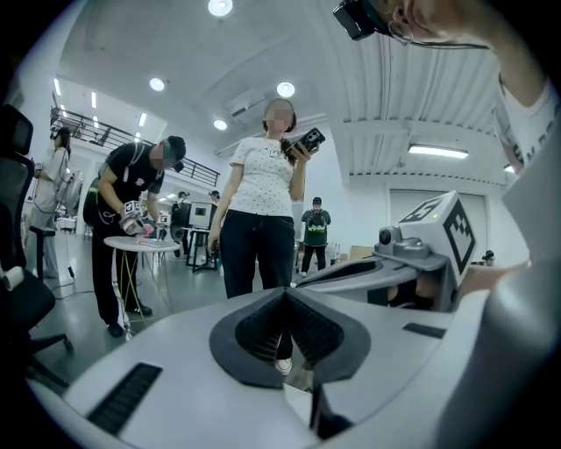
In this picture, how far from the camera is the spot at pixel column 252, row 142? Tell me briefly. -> Maybe 65 centimetres.
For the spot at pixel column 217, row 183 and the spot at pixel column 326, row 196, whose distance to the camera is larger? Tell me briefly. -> The spot at pixel column 217, row 183 lies farther out.
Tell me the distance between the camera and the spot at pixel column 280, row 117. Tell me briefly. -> I'd estimate 63 centimetres.
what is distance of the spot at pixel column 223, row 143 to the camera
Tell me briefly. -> 556 centimetres from the camera.
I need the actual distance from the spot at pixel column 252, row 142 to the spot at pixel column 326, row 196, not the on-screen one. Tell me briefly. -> About 335 centimetres.
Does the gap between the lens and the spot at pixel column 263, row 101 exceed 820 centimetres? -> no
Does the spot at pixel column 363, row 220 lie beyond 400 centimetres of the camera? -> no
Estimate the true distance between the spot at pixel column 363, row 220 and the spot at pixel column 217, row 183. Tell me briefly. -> 614 centimetres
